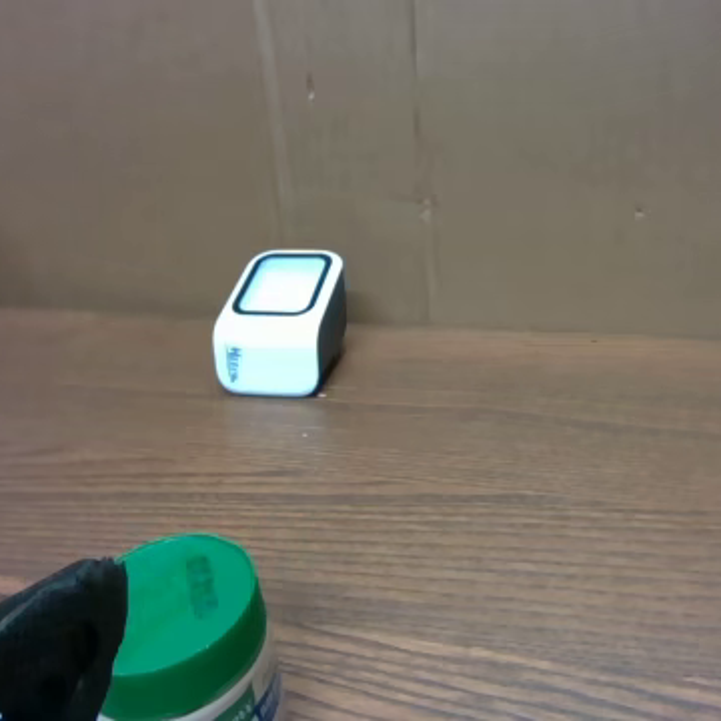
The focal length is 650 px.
**Question:** How far should the fingers shift up or down, in the wrist frame, to be in line with the green-lidded jar at (195, 663) (cm)?
**Answer:** down 10.8 cm

**Question:** How much farther forward along the gripper's pointing direction is the green-lidded jar at (195, 663) than the fingertips (cm)?
**Answer:** 7.9 cm

**Question:** How far do I need to slide sideways to line up with the green-lidded jar at (195, 663) (cm)?
**Answer:** left 8.0 cm

